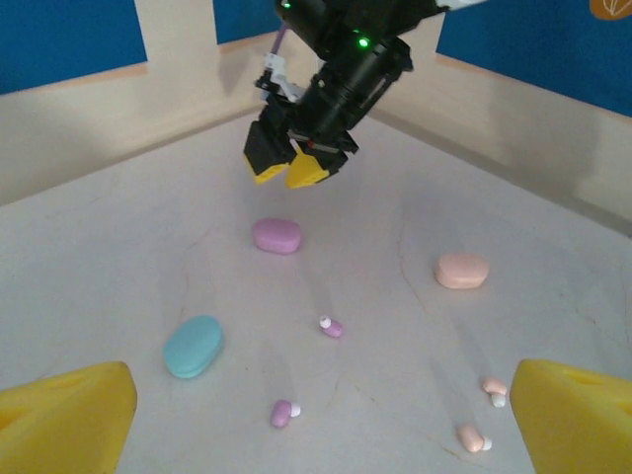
Between the point at x=105, y=44 and the point at x=30, y=380, the one closer to the camera is the point at x=30, y=380.
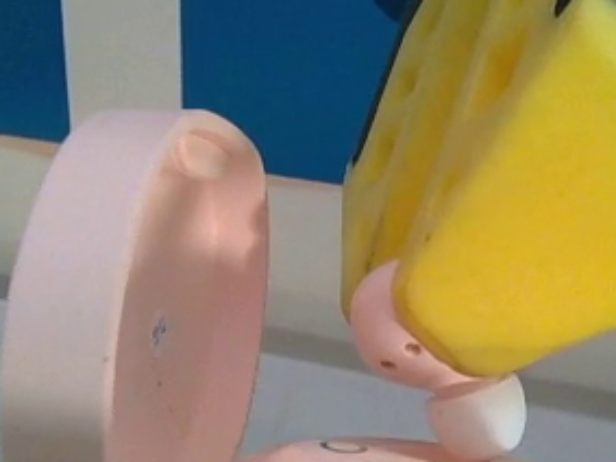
Between the point at x=55, y=351 and the point at x=606, y=412, the one closer to the camera is the point at x=55, y=351.
